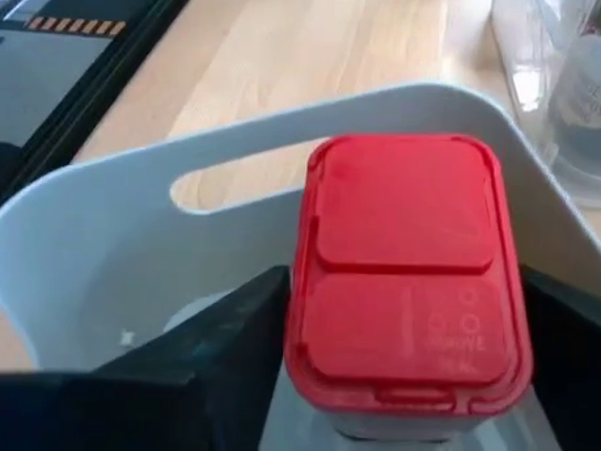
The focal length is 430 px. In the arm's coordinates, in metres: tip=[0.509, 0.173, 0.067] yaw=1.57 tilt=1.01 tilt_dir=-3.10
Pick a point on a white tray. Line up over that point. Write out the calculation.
White tray: pixel (70, 228)
Spot straight below the gripper: (397, 288)
Error right in the picture: about -0.091 m
Error up in the picture: about 0.017 m
Picture right, in the arm's axes = (cos(yaw), sin(yaw)) = (cos(1.57), sin(1.57)) = (0.001, 1.000)
Picture up, in the arm's axes = (-sin(yaw), cos(yaw)) = (-1.000, 0.001)
Move = error right * picture right + error up * picture up = -0.091 * (0.001, 1.000) + 0.017 * (-1.000, 0.001) = (-0.017, -0.091) m
New position = tip + move = (0.509, 0.173) + (-0.017, -0.091) = (0.492, 0.082) m
Length of the move = sqrt((-0.017)^2 + (-0.091)^2) = 0.093 m
Lined up before the move (within 0.02 m)? 0.093 >= 0.02, so no
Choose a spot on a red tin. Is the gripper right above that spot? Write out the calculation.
Red tin: pixel (405, 287)
Spot straight below the gripper: (397, 288)
Error right in the picture: about 0.000 m
Error up in the picture: about -0.013 m
Picture right, in the arm's axes = (cos(yaw), sin(yaw)) = (cos(1.57), sin(1.57)) = (0.001, 1.000)
Picture up, in the arm's axes = (-sin(yaw), cos(yaw)) = (-1.000, 0.001)
Move = error right * picture right + error up * picture up = 0.000 * (0.001, 1.000) + (-0.013) * (-1.000, 0.001) = (0.013, 0.000) m
New position = tip + move = (0.509, 0.173) + (0.013, 0.000) = (0.522, 0.173) m
Length of the move = sqrt(0.013^2 + 0.000^2) = 0.013 m
Lined up (within 0.02 m)? 0.013 < 0.02, so yes
